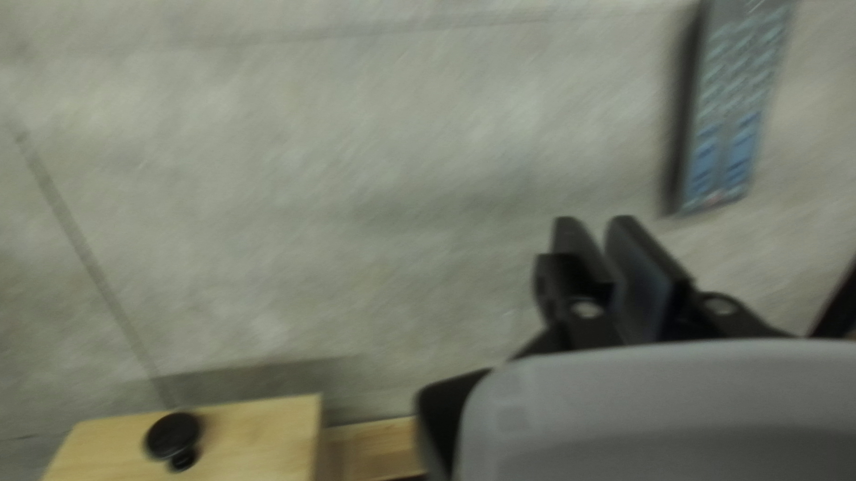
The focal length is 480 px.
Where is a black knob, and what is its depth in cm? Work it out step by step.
Location: (172, 434)
Endpoints: (145, 436), (198, 445)
Span in the image = sqrt((198 - 145)^2 + (445 - 436)^2) = 54 px
True span: about 3.2 cm
Distance = focal length * true span / span in the image = 480 * 3.2 / 54 = 28.4 cm
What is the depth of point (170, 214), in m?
0.321
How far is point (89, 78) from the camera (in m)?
0.264
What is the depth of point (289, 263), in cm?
35.8
